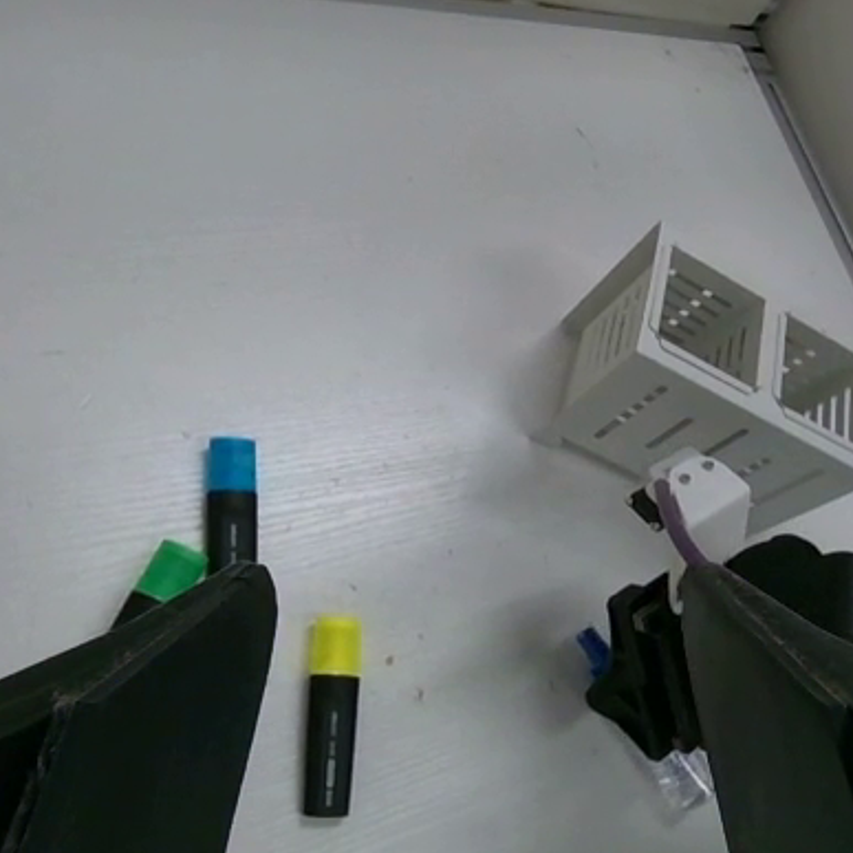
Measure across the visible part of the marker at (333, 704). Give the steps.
True size ~ 10.3 cm
Opposite edges: (328, 817), (337, 617)
Size in pixels = sqrt((337 - 328)**2 + (817 - 617)**2) = 200 px
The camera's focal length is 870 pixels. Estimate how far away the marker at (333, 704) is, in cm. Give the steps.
Distance from the camera = focal length * true size / size in pixels = 870 * 10.3 / 200 = 44.8 cm
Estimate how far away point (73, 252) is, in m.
0.49
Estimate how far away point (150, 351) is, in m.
0.49
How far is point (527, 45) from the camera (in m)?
0.74
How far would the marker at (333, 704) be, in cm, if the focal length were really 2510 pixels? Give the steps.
Distance from the camera = focal length * true size / size in pixels = 2510 * 10.3 / 200 = 129.3 cm
